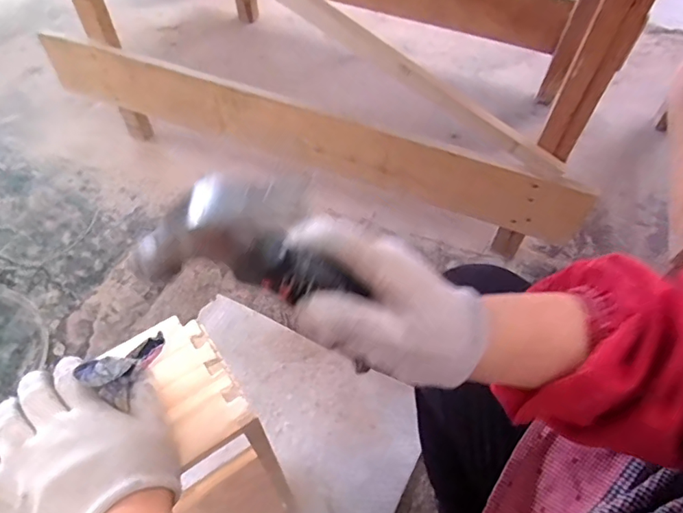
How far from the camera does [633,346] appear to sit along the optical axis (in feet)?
0.877

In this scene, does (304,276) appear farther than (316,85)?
No

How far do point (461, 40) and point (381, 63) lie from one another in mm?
633

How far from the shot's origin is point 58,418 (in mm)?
329

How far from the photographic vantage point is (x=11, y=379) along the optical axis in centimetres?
83.4

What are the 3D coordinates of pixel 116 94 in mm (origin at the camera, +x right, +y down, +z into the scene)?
(-458, -330, 1002)

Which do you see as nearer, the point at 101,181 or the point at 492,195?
the point at 492,195

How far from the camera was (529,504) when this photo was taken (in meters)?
0.392

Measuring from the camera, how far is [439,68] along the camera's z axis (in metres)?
1.356

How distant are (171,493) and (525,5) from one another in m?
1.184

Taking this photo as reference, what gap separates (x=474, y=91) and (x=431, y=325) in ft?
3.736

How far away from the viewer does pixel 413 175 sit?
88.5 centimetres

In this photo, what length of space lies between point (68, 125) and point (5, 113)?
153 mm

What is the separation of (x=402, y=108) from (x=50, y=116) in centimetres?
84.1

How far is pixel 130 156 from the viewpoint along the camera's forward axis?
3.615ft

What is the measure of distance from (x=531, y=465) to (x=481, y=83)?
105.5cm

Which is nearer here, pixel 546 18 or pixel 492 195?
pixel 492 195

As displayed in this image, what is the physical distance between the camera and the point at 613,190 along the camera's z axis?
113.6 centimetres

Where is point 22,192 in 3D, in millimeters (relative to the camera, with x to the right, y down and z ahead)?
(-670, -135, 1035)

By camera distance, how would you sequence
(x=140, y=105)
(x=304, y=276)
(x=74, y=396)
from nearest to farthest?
(x=304, y=276) < (x=74, y=396) < (x=140, y=105)

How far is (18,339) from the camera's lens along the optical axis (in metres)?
0.875

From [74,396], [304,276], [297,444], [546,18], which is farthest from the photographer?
[546,18]

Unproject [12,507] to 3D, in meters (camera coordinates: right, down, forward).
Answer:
(-0.201, 0.153, 0.301)
